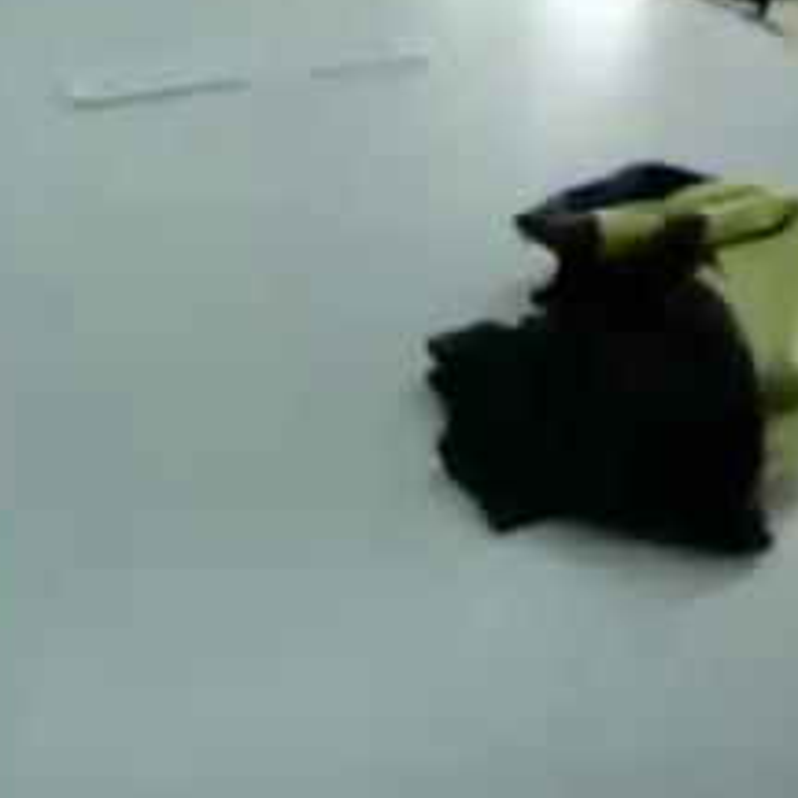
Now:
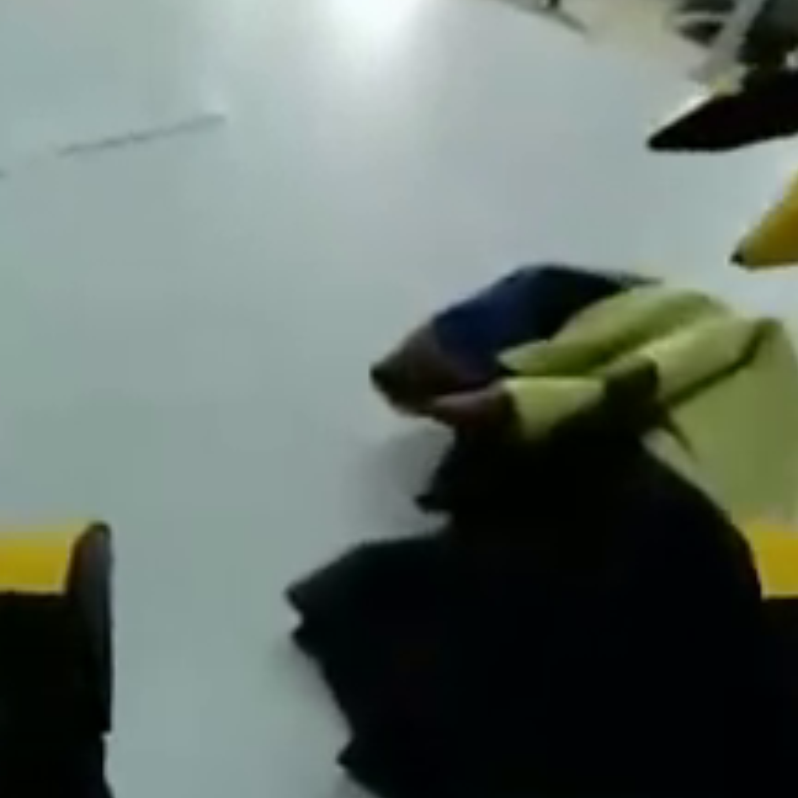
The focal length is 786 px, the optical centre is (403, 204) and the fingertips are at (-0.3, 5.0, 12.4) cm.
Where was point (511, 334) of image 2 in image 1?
[615, 198]
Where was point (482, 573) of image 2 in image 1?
[565, 344]
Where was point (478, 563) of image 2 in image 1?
[563, 337]
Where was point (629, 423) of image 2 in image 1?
[683, 257]
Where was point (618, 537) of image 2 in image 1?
[660, 325]
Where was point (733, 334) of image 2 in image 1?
[767, 207]
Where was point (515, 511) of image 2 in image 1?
[594, 305]
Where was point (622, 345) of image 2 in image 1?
[687, 205]
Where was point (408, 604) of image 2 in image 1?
[511, 361]
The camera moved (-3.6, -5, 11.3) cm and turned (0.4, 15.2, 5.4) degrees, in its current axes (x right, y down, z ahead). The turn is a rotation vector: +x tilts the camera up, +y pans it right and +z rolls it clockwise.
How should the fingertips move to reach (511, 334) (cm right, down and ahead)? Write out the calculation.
In image 1: (615, 198)
Lens distortion: small
Without the rotation = (615, 198) rotated by (-0.4, -15.2, -5.4) degrees = (401, 194)
Disparity in y = 194 - 334 = -140 px
Pixels from centre = 194 - 204 = -10 px
Depth = (focal length * move down - pixels from centre * move ahead) / disparity = (786 * (-5) - (-10) * 11.3) / (-140) = (-3930 - (-113)) / (-140) = -3817 / (-140) = 27.3 cm
Right of the camera = (x - centre x) * depth / focal length = (511 - 403) * 27.3 / 786 = 3.8 cm
Down from the camera = (y - centre y) * depth / focal length = (334 - 204) * 27.3 / 786 = 4.5 cm
Offset = (right, down, depth) - fingertips = (3.8, 4.5, 27.3) - (-0.3, 5.0, 12.4) = (4.1, -0.5, 14.9) cm
Between the fingers? no
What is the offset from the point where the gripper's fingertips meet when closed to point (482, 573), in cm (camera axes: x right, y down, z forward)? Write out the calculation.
In image 1: (565, 344)
Lens distortion: too large to triangulate
Depth: about 21.1 cm
Right of the camera: about 2.3 cm
Down from the camera: about 10.8 cm
Offset = (right, down, depth) - fingertips = (2.3, 10.8, 21.1) - (-0.3, 5.0, 12.4) = (2.6, 5.8, 8.7) cm
Between the fingers? no
